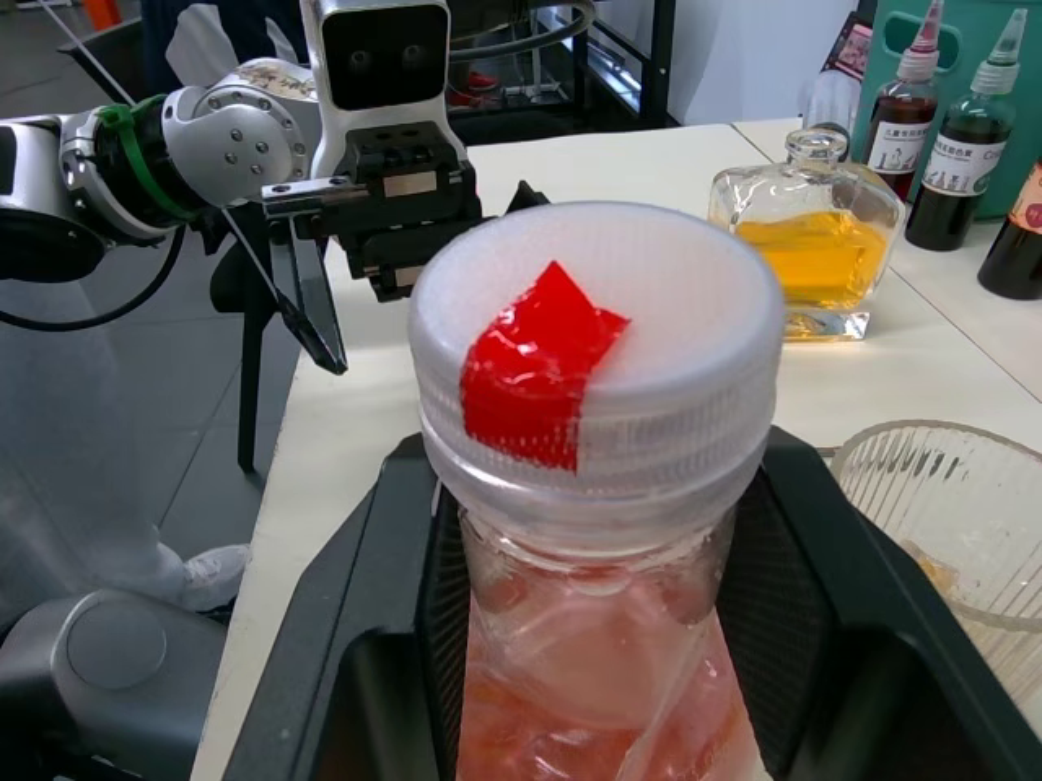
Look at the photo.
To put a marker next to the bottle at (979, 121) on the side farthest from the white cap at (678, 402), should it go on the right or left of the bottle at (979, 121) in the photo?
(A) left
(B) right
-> (B) right
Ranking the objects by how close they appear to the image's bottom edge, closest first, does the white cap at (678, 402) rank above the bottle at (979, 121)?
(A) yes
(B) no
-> (A) yes
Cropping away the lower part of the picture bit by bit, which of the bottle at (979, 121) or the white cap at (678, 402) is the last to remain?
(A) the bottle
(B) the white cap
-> (A) the bottle
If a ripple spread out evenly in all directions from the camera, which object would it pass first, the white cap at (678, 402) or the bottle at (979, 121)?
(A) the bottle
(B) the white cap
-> (B) the white cap
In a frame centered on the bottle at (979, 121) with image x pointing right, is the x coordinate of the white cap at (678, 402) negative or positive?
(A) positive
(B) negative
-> (B) negative
